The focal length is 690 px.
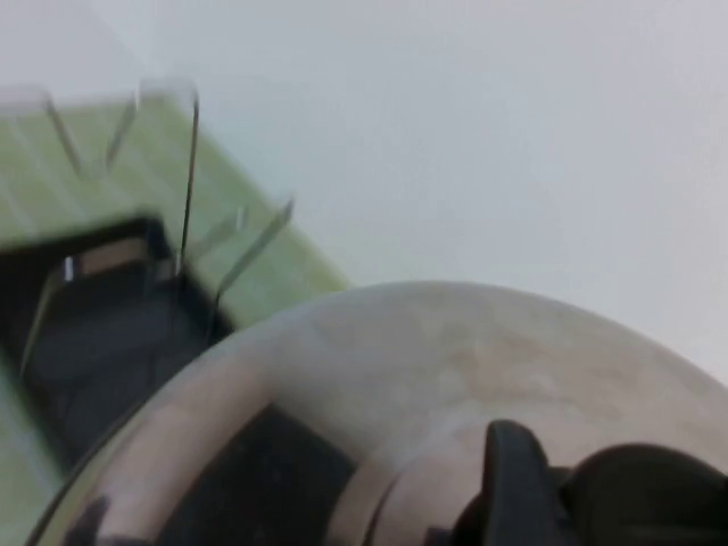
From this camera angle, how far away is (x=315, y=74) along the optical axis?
0.571 meters

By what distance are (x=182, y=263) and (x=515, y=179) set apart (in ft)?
0.932

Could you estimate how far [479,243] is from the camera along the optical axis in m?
0.491

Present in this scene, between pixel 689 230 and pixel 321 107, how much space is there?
12.51 inches

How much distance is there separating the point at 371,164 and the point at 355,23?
106 mm

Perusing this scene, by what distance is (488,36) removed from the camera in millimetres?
427

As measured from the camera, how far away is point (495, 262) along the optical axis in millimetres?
485

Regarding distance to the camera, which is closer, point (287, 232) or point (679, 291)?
point (679, 291)

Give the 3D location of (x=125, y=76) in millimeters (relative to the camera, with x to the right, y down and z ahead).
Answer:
(-260, -233, 767)

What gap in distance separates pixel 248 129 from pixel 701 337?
453 mm

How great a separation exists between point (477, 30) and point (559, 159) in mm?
96

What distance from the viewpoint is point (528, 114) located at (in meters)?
0.426

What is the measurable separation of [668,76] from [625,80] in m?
0.024

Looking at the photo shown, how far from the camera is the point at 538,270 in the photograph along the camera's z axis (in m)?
0.461

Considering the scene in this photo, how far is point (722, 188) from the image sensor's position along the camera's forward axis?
351 mm

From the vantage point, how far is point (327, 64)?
0.556 metres

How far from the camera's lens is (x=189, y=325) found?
20.79 inches

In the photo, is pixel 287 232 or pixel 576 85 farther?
pixel 287 232

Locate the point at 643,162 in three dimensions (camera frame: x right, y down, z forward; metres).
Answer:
(0.154, -0.069, 0.380)

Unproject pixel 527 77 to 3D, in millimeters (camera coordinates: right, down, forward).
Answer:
(99, -126, 416)

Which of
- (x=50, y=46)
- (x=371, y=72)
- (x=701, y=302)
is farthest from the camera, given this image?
(x=50, y=46)

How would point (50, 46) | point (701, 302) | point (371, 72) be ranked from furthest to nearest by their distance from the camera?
point (50, 46) → point (371, 72) → point (701, 302)
